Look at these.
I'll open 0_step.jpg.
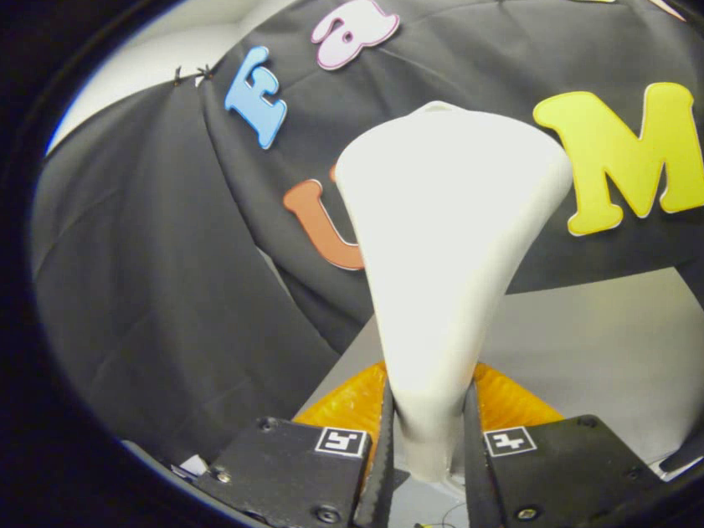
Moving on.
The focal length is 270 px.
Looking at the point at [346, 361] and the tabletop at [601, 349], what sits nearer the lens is the tabletop at [601, 349].
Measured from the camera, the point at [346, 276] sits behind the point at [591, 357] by 22.2 inches.
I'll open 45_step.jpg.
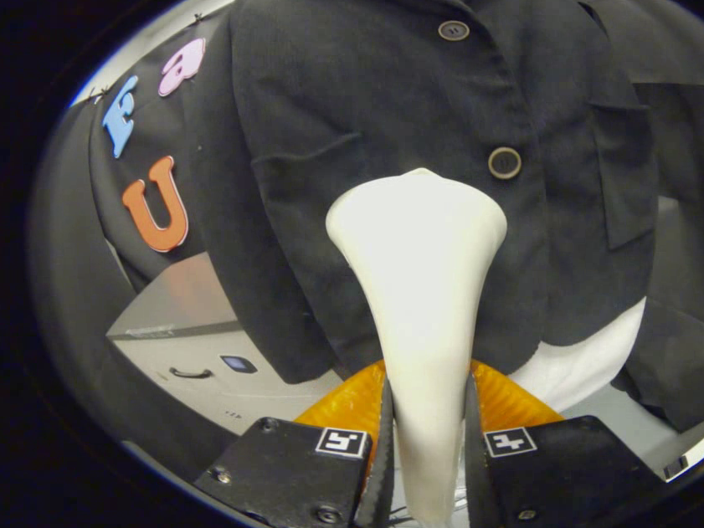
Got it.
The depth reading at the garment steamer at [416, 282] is 4.7 inches.
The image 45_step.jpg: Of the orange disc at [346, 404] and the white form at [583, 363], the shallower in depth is the orange disc.
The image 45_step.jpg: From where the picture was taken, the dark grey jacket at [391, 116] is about 5.6 inches away.
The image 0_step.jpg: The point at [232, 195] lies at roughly 28.3 inches from the camera.
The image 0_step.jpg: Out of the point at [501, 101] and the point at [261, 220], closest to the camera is the point at [501, 101].
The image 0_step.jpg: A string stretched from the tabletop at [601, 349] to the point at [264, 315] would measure 29.1 inches.
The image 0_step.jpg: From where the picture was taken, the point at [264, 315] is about 28.4 inches away.
